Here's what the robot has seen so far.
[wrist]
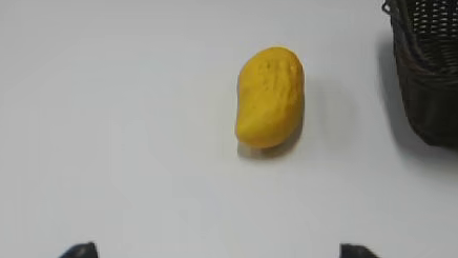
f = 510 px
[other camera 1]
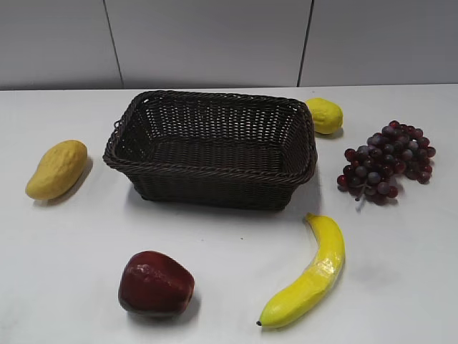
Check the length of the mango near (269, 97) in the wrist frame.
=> I'd say 10.0 cm.
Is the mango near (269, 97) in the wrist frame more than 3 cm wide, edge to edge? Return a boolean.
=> True
